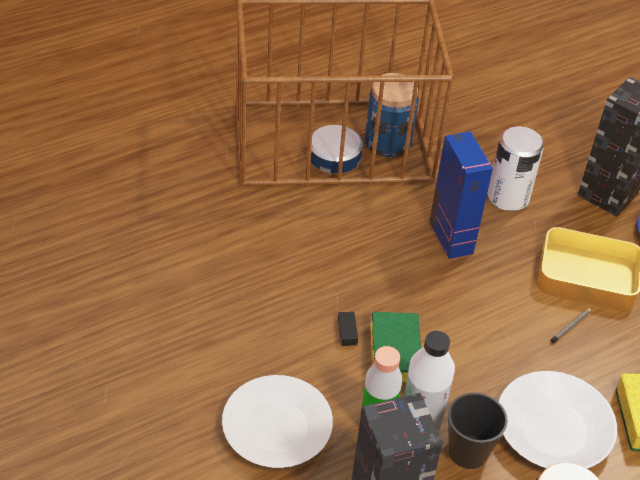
**Question:** Let me know how far beyond the spot at pixel (227, 424) the can seen at (330, 149) sits along the viewing direction.
[1] 0.49 m
[2] 0.34 m
**Answer:** [2]

**Question:** please estimate depth for the plate seen at (277, 421)
[1] 4.41 m
[2] 7.63 m
[3] 2.55 m
[4] 1.47 m
**Answer:** [4]

**Question:** Am I right that the spot at pixel (193, 339) is closer to the camera than the spot at pixel (566, 139), or not?
[1] No
[2] Yes
**Answer:** [2]

**Question:** Is the gap between the camera and the tray seen at (590, 269) smaller than 0.83 m?
[1] Yes
[2] No
**Answer:** [2]

**Question:** what depth is the box seen at (615, 152) at
[1] 0.65 m
[2] 2.74 m
[3] 1.05 m
[4] 1.70 m
**Answer:** [4]

**Question:** What's the distance from my viewpoint to the spot at pixel (350, 336)?
[1] 1.56 m
[2] 2.23 m
**Answer:** [1]

**Question:** For the log: distance between the spot at pixel (110, 101) and the plate seen at (277, 421)?
[1] 1.08 m
[2] 0.69 m
**Answer:** [2]

**Question:** What's the distance to the spot at pixel (561, 286) from the camera position?
[1] 1.63 m
[2] 3.07 m
**Answer:** [1]

